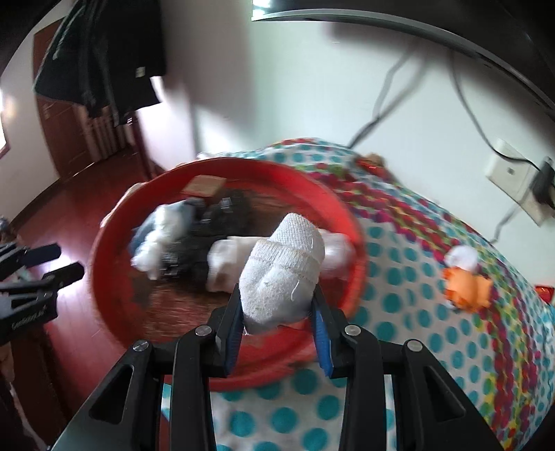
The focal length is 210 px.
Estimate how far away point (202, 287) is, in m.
0.195
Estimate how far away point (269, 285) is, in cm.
9.9
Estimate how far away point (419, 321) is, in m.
0.191
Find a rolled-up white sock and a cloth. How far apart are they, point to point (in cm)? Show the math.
Rolled-up white sock: at (278, 279), depth ≈ 10.0 cm
Cloth: at (403, 263), depth ≈ 24.9 cm
Offset in the image plane ≈ 17.0 cm
Depth offset = 24.9 - 10.0 = 14.9 cm
Distance = √(offset in the image plane² + depth offset²) = √(17.0² + 14.9²) = 22.6 cm
